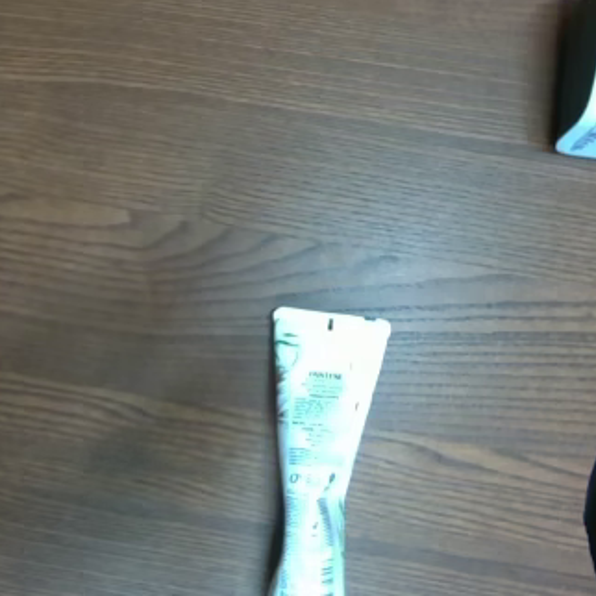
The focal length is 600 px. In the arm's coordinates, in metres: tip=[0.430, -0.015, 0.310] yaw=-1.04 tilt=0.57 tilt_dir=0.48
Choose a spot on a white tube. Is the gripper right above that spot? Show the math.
White tube: pixel (328, 345)
Where the gripper would land: (245, 366)
Offset right in the image ~ 0.054 m
Offset up in the image ~ 0.016 m
Image right, in the arm's axes = (cos(yaw), sin(yaw)) = (cos(-1.04), sin(-1.04)) = (0.506, -0.862)
Image up, in the arm's axes = (-sin(yaw), cos(yaw)) = (0.862, 0.506)
Move = offset right * image right + offset up * image up = 0.054 * (0.506, -0.862) + 0.016 * (0.862, 0.506) = (0.041, -0.038) m
Target = tip + move = (0.430, -0.015) + (0.041, -0.038) = (0.471, -0.053) m
Length of the move = sqrt(0.041**2 + (-0.038)**2) = 0.056 m
Lined up (within 0.02 m)? 0.056 >= 0.02, so no
